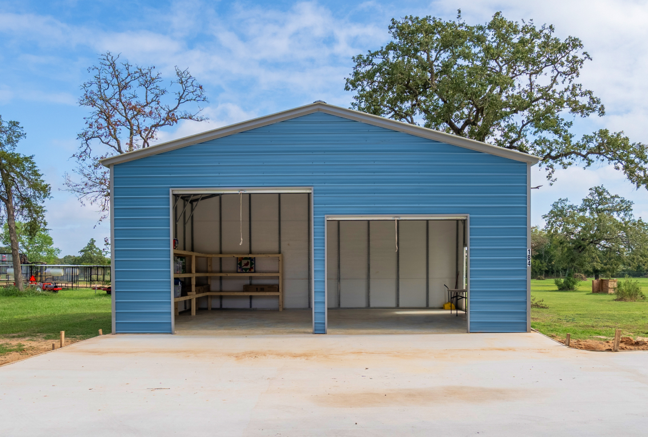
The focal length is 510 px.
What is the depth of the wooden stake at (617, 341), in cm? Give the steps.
Edge pixels: (618, 328), (615, 351)
Physical size ≈ 36.7 cm
Apparent size = √((618 - 615)² + (351 - 328)²) = 23 px
Distance = focal length · physical size / apparent size = 510 · 36.7 / 23 = 813.8 cm
